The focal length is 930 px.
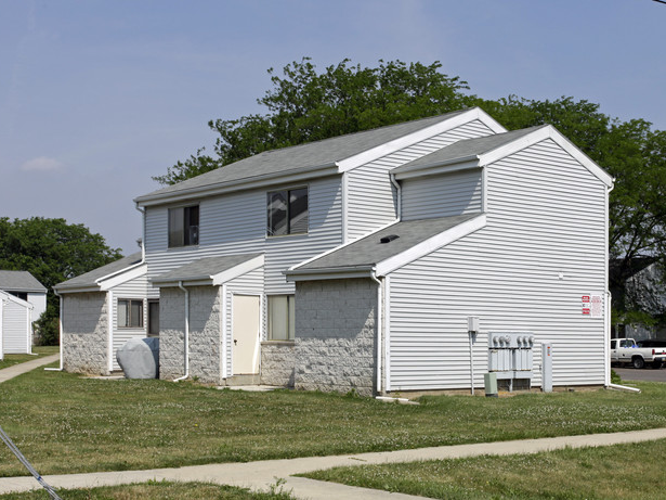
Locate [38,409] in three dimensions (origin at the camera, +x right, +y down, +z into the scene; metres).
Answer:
(-5.86, 3.16, 18.55)

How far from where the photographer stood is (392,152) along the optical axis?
26542 millimetres

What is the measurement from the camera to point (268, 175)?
27.1 meters

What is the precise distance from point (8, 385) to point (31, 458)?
46.4 ft

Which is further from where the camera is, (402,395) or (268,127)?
(268,127)

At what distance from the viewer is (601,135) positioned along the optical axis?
53018 millimetres

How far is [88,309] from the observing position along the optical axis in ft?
107

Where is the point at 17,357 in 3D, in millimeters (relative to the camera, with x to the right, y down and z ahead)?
(-16852, 5733, 49893)

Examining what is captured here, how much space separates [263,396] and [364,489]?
12089 millimetres

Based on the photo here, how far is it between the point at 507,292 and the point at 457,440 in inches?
430

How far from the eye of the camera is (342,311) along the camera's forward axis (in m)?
22.8

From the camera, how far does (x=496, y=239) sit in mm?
24331

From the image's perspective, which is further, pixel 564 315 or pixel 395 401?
pixel 564 315

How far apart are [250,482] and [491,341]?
47.5ft

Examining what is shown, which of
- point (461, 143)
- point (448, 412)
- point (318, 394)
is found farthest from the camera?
point (461, 143)

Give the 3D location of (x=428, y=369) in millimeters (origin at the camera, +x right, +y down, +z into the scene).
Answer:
(2313, 2891, 22618)

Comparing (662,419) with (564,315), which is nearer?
(662,419)

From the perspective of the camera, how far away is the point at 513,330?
2466 cm

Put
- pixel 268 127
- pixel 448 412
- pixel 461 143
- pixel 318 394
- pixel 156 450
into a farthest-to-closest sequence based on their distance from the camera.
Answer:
pixel 268 127
pixel 461 143
pixel 318 394
pixel 448 412
pixel 156 450

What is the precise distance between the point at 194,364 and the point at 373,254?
6989mm

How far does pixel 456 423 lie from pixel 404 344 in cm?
546

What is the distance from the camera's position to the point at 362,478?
1053 centimetres

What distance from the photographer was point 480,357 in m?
23.7
